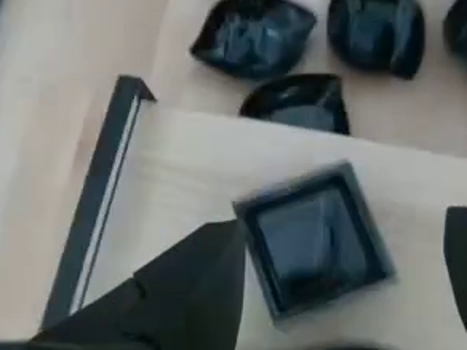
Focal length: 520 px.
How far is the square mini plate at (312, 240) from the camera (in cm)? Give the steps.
Actual size ≈ 5.9 cm
Edge pixels: (290, 184), (335, 297)
Size in pixels = √((335 - 290)² + (297 - 184)²) = 122 px
Depth = focal length · actual size / size in pixels = 520 · 5.9 / 122 = 25.1 cm
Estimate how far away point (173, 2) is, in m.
0.484
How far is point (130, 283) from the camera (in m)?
0.074
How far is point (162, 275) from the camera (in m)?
0.075
